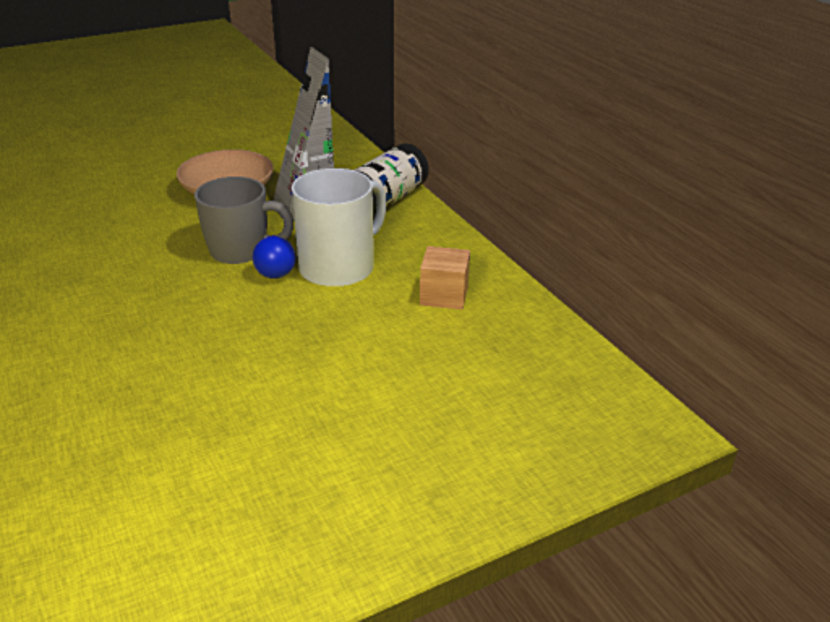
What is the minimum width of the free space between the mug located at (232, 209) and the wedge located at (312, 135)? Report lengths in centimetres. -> 4.4
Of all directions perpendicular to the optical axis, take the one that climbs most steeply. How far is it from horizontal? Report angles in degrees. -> 55
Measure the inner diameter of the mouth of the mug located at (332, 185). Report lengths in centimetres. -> 7.4
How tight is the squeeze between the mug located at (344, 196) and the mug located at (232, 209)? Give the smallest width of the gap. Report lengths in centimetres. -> 0.9
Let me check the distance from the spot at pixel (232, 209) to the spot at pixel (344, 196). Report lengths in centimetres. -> 11.5
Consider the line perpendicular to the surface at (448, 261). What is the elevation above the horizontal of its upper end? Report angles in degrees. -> 90
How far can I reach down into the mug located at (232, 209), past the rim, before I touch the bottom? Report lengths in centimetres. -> 6.4
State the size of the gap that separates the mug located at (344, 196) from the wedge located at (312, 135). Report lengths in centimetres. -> 7.1
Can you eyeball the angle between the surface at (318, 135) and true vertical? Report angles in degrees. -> 1
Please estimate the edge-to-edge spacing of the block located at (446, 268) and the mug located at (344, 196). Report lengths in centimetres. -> 5.9
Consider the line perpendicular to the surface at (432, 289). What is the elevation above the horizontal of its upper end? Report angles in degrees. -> 0
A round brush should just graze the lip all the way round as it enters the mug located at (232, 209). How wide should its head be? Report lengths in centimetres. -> 6.5
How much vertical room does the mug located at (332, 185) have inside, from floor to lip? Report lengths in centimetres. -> 8.9
